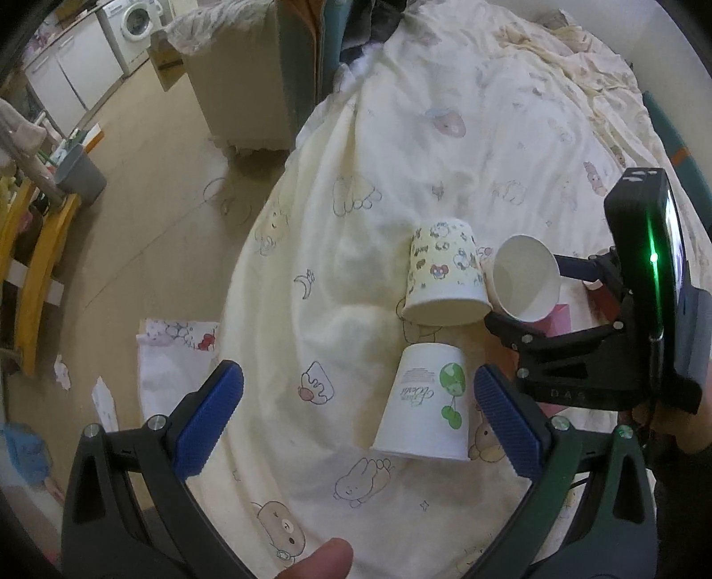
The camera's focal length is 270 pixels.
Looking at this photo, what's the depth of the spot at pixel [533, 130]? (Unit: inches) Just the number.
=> 12.9
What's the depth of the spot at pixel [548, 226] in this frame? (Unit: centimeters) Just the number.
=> 27.8
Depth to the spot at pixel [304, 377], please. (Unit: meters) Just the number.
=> 0.165
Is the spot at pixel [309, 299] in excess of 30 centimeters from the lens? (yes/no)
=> No.
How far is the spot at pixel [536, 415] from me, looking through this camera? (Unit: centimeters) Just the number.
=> 6.6
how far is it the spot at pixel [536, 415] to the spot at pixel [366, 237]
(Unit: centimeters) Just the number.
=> 16.9
